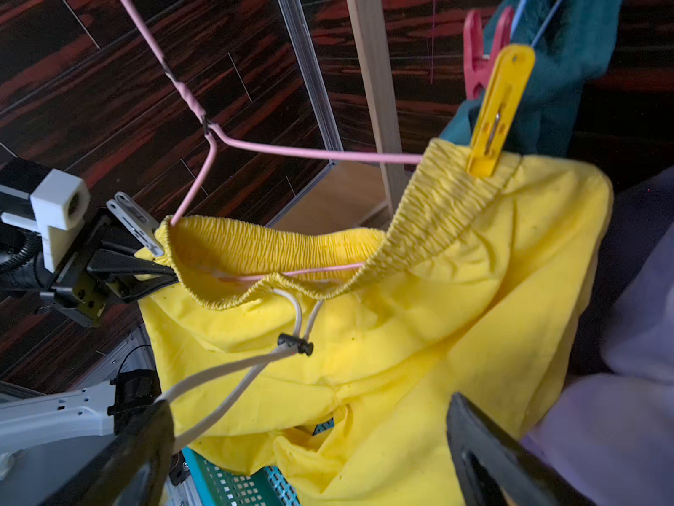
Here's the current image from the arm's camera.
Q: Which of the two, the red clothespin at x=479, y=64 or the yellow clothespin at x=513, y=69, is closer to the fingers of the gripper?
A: yellow clothespin
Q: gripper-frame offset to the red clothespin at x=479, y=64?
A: right by 10.1 cm; up by 10.5 cm; forward by 13.2 cm
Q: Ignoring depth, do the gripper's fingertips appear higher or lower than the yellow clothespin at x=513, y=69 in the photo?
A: lower
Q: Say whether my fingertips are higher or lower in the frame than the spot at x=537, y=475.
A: higher
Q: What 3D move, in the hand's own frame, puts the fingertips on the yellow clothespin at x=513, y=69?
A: right by 9.8 cm; up by 10.0 cm; forward by 9.4 cm
